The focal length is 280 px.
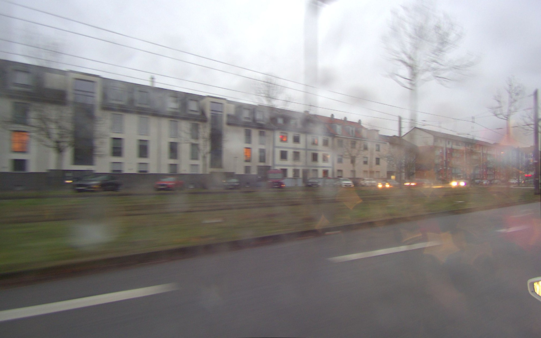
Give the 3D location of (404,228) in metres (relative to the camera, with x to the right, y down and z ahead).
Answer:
(3.62, 1.51, 7.59)

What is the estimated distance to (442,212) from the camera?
420 inches

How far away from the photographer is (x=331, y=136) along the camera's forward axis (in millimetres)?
55472

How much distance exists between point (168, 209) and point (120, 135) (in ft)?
98.4

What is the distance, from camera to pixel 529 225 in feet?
27.7

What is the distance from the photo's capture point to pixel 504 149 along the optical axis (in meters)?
19.6

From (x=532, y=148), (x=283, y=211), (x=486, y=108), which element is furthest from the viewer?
(x=532, y=148)

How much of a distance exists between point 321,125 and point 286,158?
1215 cm

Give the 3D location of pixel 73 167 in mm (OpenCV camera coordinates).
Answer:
(-22290, -353, 31095)

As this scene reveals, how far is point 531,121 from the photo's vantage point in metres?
23.1

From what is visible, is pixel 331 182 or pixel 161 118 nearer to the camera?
pixel 161 118

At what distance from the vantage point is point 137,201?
12.0m

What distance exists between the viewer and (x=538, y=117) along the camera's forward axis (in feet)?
74.4

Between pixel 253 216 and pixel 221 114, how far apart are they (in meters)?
36.2

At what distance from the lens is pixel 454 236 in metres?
6.78

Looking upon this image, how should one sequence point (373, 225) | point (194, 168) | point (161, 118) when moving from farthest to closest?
point (194, 168) > point (161, 118) > point (373, 225)

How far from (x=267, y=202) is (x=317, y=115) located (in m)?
50.1

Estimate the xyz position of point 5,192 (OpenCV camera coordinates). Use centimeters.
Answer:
(-1755, 136, 1822)

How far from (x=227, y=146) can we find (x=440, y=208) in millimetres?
34165

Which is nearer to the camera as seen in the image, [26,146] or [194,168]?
[26,146]

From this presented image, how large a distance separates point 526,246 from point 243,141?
3954 centimetres

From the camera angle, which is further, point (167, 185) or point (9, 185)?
point (9, 185)

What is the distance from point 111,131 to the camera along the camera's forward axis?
33.1 meters
